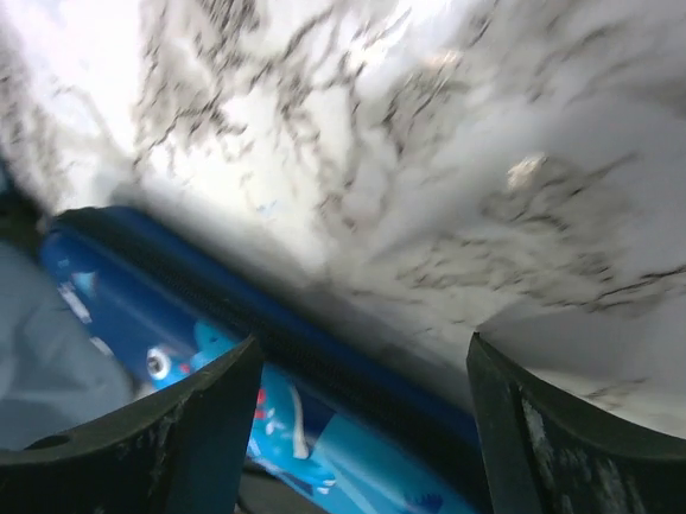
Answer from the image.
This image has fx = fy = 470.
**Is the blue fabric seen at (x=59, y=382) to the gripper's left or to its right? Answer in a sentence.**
That's left.

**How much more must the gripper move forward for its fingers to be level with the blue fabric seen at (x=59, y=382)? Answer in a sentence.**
The blue fabric seen at (x=59, y=382) is 2.6 inches ahead.

